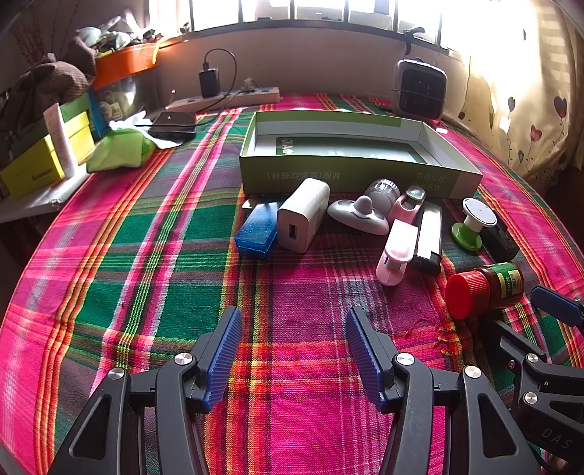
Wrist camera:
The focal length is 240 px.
Depth ordering question: pixel [219, 59] in front of pixel [423, 152] relative to the camera?
Options: No | Yes
-> No
If I drew a straight line from pixel [219, 59] to pixel [423, 152], how long would it be?
Options: 35.2 centimeters | 94.4 centimeters | 57.7 centimeters | 21.5 centimeters
-> 57.7 centimeters
How far is pixel [206, 102] beyond pixel [245, 246] as seen from the camera?
Options: 29.1 centimeters | 107.6 centimeters | 206.9 centimeters | 56.0 centimeters
-> 29.1 centimeters
the depth at pixel [432, 320]?
Options: 11.9 centimeters | 25.1 centimeters
-> 11.9 centimeters
So how far away from us is pixel [303, 218] in this picture?
Options: 4.4 centimeters | 13.7 centimeters | 24.2 centimeters | 7.8 centimeters
-> 13.7 centimeters
From the camera, how far is pixel [128, 312]?
Options: 12.4 centimeters | 59.2 centimeters | 27.0 centimeters
-> 12.4 centimeters
